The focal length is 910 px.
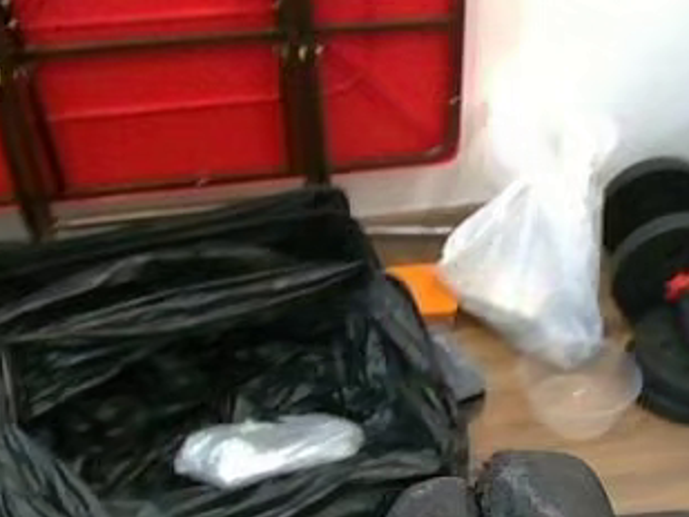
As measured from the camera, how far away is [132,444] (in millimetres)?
1083

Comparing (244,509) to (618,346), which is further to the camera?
(618,346)

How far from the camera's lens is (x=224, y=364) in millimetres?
1157

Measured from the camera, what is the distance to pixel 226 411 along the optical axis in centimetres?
114.1

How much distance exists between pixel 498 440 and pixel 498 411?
0.189 ft

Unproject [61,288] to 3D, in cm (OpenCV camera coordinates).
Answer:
(-31.5, 3.7, 105.3)

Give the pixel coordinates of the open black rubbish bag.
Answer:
(177, 417)

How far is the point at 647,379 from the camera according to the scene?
1246 millimetres

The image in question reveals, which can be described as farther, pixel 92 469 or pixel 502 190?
pixel 502 190

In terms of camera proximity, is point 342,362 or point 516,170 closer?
point 342,362

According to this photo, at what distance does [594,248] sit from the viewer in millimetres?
1320

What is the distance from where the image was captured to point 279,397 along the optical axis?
1168 millimetres

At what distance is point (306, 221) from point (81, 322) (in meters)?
0.29

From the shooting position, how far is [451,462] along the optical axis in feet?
3.06

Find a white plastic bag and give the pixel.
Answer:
(534,261)

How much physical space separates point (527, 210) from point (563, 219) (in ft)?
0.20

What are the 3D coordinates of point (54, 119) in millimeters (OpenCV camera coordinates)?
(-399, -190, 1330)

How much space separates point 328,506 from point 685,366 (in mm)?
595

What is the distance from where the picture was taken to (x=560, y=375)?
4.323 feet
